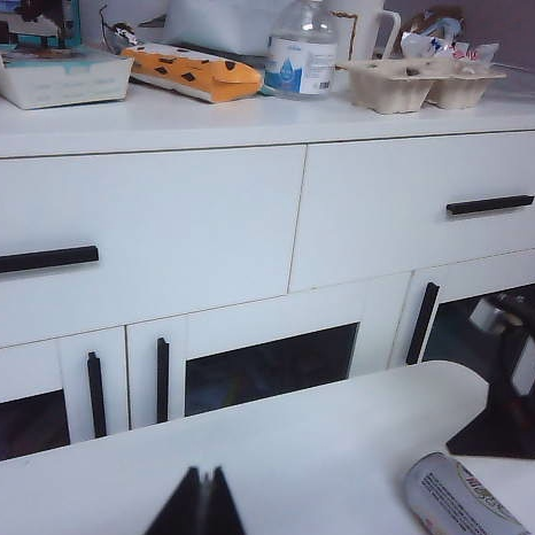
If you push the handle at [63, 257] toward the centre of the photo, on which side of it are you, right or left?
Left.
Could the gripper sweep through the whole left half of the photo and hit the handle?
Yes.
